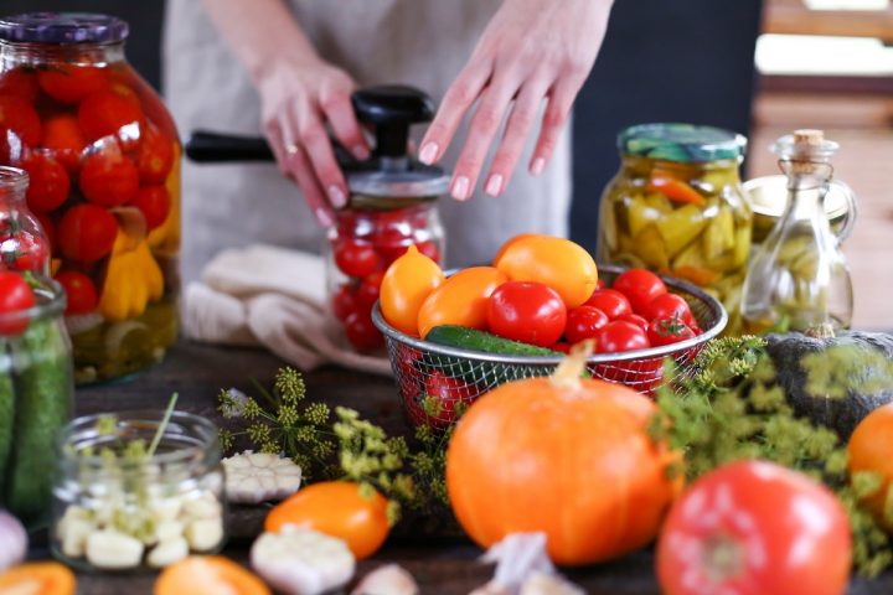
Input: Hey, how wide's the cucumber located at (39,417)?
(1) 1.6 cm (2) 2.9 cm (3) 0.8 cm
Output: (2)
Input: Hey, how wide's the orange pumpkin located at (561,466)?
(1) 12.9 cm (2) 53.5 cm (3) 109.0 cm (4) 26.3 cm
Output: (1)
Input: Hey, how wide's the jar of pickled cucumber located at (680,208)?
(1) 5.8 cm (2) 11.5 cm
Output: (2)
